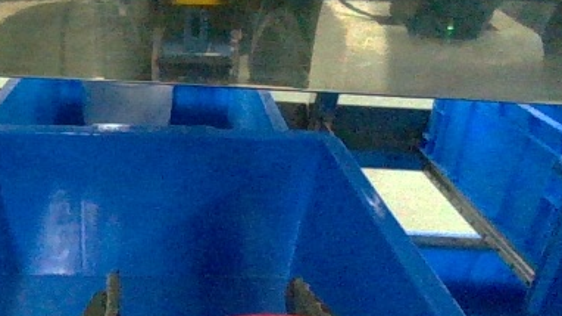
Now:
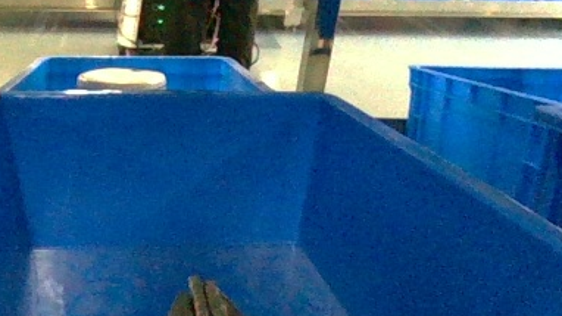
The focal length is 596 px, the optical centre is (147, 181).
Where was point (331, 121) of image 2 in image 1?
[331, 172]
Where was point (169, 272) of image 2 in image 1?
[155, 310]
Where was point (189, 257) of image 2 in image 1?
[178, 288]
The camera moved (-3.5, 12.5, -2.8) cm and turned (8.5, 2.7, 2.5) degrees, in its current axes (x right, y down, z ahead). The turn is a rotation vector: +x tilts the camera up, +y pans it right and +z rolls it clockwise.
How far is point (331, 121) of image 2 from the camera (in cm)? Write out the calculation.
Same point in image 1: (331, 172)
Lens distortion: small
Without the rotation = (331, 172) rotated by (-8.5, -2.7, -2.5) degrees = (303, 253)
Shift in y = 253 - 121 = 132 px
Pixels from centre = 253 - 181 = 72 px
Depth = (focal length · move down - pixels from centre · move ahead) / shift = (596 · 12.5 - 72 · (-2.8)) / 132 = (7450 - (-201.6)) / 132 = 7651.6 / 132 = 58.0 cm
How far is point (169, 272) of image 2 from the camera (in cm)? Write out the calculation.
Same point in image 1: (155, 310)
Lens distortion: small
Without the rotation = (155, 310) rotated by (-8.5, -2.7, -2.5) degrees = (134, 407)
Shift in y = 407 - 272 = 135 px
Pixels from centre = 407 - 181 = 226 px
Depth = (focal length · move down - pixels from centre · move ahead) / shift = (596 · 12.5 - 226 · (-2.8)) / 135 = (7450 - (-632.8)) / 135 = 8082.8 / 135 = 59.9 cm
